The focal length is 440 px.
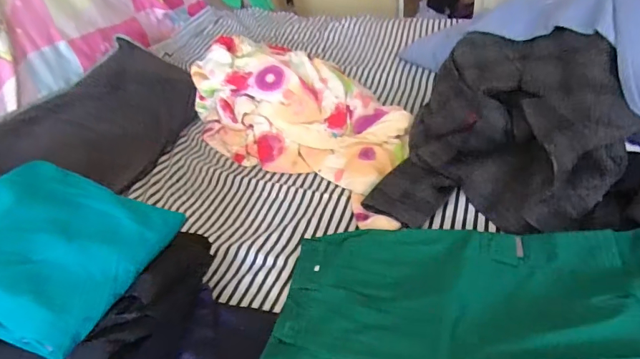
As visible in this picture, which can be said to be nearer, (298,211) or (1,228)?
(1,228)

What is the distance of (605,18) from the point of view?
2.436ft

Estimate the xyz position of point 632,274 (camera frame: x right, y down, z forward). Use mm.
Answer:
(444, 136, 619)

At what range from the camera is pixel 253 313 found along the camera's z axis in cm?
70.1

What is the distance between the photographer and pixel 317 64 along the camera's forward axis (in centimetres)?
109.7

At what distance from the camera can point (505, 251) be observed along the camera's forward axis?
2.331ft

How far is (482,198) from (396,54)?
0.67 metres

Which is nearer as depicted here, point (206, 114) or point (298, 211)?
point (298, 211)

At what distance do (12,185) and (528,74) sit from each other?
878mm

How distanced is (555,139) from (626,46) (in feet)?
0.61

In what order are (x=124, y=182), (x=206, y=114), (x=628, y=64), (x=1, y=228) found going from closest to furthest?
1. (x=1, y=228)
2. (x=628, y=64)
3. (x=124, y=182)
4. (x=206, y=114)

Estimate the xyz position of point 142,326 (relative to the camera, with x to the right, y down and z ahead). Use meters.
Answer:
(-0.244, 0.202, 0.599)

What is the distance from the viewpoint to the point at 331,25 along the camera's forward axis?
5.011 feet

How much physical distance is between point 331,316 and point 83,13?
45.09 inches

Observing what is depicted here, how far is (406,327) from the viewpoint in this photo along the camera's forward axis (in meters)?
0.62

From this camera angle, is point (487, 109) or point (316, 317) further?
point (487, 109)

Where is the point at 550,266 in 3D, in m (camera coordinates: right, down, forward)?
(0.358, 0.135, 0.675)

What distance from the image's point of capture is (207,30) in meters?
1.61

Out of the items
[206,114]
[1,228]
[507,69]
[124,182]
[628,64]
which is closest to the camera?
[1,228]

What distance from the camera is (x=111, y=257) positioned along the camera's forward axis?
0.60 meters

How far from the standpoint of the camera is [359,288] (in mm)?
689

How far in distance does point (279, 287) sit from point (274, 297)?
0.071 ft

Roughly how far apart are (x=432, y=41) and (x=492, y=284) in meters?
0.81
